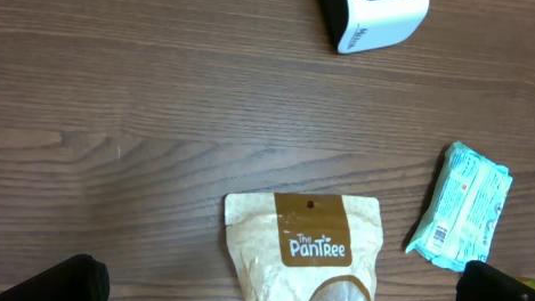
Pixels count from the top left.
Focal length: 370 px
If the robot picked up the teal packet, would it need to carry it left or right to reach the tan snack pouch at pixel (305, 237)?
Left.
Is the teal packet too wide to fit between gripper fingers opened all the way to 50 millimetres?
Yep.
